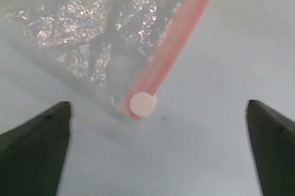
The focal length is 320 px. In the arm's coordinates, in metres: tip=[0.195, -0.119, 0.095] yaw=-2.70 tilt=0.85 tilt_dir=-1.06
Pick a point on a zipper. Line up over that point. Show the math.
Zipper: pixel (193, 7)
Spot straight below the gripper: (170, 91)
Gap right in the image: about 0.017 m
Gap up in the image: about 0.061 m
Image right, in the arm's axes = (cos(yaw), sin(yaw)) = (cos(-2.70), sin(-2.70)) = (-0.904, -0.427)
Image up, in the arm's axes = (-sin(yaw), cos(yaw)) = (0.427, -0.904)
Move = gap right * image right + gap up * image up = 0.017 * (-0.904, -0.427) + 0.061 * (0.427, -0.904) = (0.011, -0.062) m
Goal = tip + move = (0.195, -0.119) + (0.011, -0.062) = (0.206, -0.181) m
Length of the move = sqrt(0.011^2 + (-0.062)^2) = 0.063 m
Already lined up (within 0.02 m)? 0.063 >= 0.02, so no
